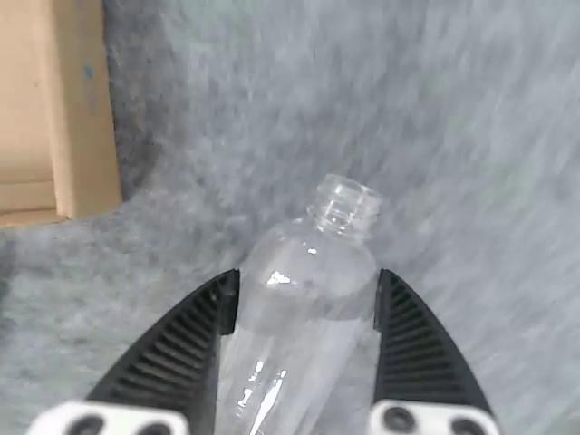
Give me the range from the camera to the point at (227, 221). Report lengths in m. Reply in plain English. -> The estimated depth of the point at (227, 221) from the camera is 0.177 metres.
Give me the range from the camera to the point at (551, 243). Report lengths in m. Reply in plain English. -> The estimated depth of the point at (551, 243) from the camera is 0.200 metres.
Give me the range from the camera to the point at (79, 178). Report lengths in m. Reply in plain English. -> The estimated depth of the point at (79, 178) from the camera is 0.126 metres.
Give me the range from the camera to the point at (440, 231). Report lengths in m. Reply in plain English. -> The estimated depth of the point at (440, 231) from the camera is 0.191 metres.
Give me the range from the camera to the point at (478, 333). Report lengths in m. Reply in plain English. -> The estimated depth of the point at (478, 333) from the camera is 0.200 metres.
Give me the range from the camera to the point at (152, 102). Report lengths in m. Reply in plain English. -> The estimated depth of the point at (152, 102) from the camera is 0.168 metres.
How far does the camera sit from the point at (516, 133)? Report lengths in m. Reply in plain English. -> The camera is separated from the point at (516, 133) by 0.190 metres.
